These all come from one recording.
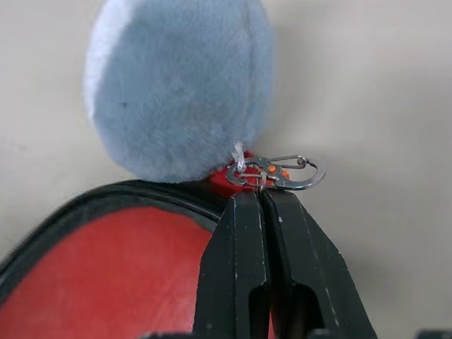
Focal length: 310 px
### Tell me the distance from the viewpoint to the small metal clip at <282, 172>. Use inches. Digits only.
3.8

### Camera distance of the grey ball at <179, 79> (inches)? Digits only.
3.7

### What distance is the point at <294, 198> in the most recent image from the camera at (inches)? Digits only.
3.2

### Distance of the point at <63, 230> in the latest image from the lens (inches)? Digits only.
5.5

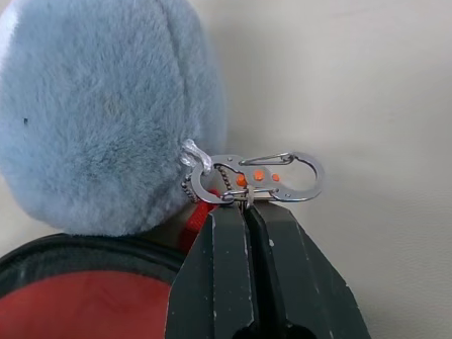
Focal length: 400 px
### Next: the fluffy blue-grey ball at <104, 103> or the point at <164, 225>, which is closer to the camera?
fluffy blue-grey ball at <104, 103>

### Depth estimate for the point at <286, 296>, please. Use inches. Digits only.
2.5

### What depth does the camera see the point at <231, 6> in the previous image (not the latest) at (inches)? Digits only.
3.6

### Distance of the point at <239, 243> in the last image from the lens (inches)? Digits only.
2.9

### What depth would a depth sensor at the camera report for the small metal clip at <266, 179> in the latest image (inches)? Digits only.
4.0

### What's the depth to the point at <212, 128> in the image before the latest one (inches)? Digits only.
3.9

